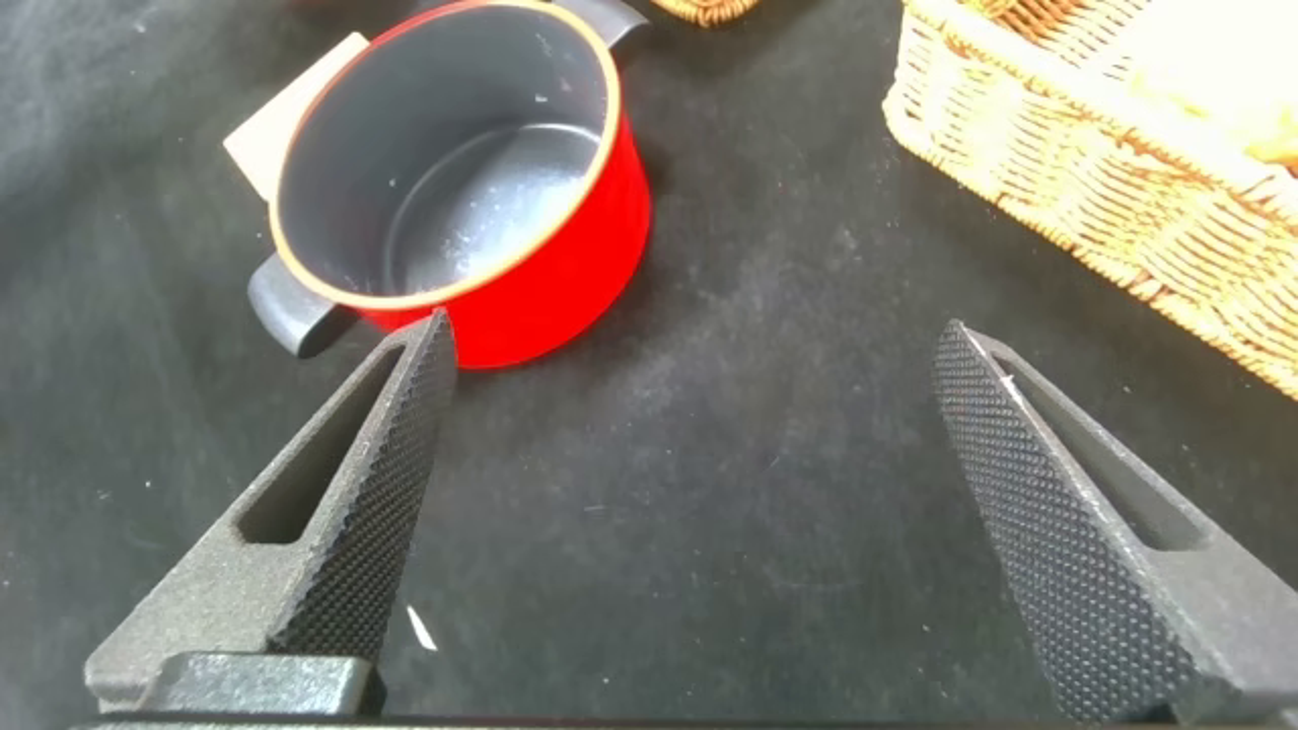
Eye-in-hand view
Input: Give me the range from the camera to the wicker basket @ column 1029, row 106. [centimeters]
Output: 21.0
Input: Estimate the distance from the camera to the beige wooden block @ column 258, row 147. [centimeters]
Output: 35.6
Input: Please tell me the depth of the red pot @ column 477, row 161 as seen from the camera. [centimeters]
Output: 33.3
